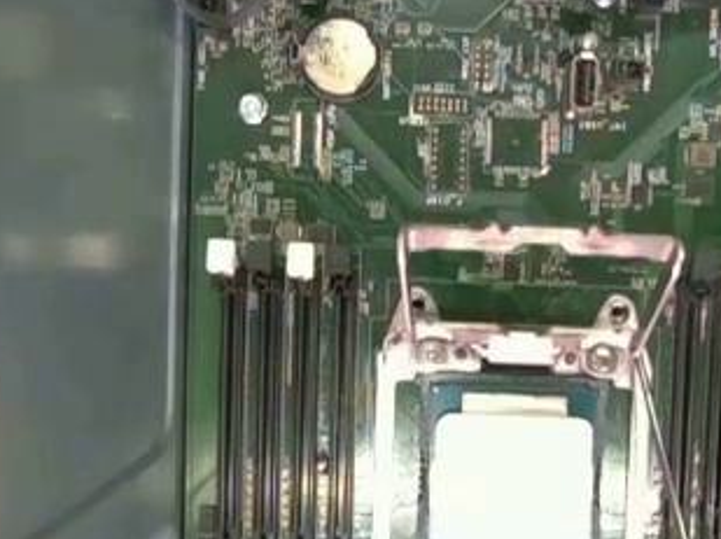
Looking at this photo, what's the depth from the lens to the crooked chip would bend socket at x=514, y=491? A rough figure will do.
25 cm
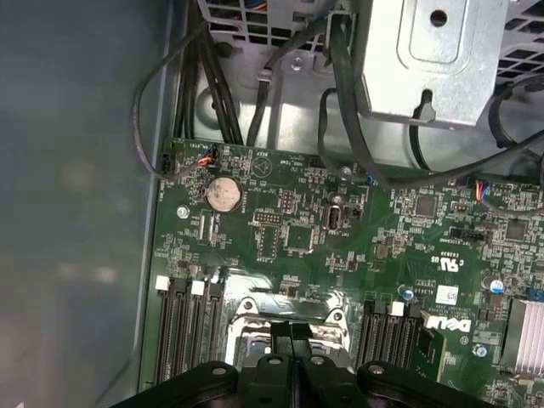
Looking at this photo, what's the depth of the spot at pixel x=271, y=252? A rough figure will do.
21 cm
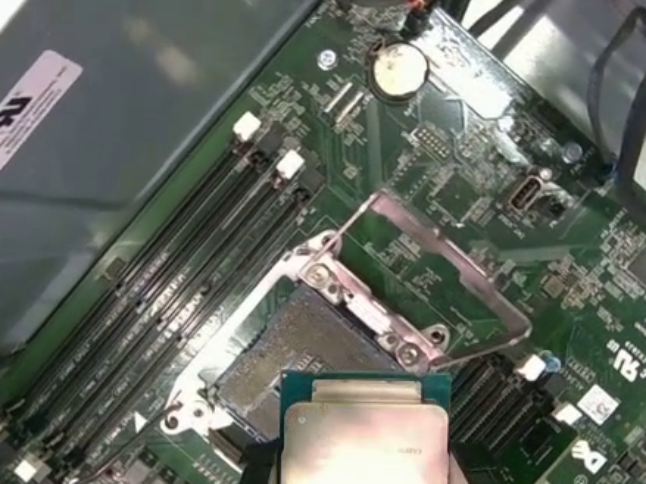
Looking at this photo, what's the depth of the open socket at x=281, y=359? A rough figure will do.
23 cm
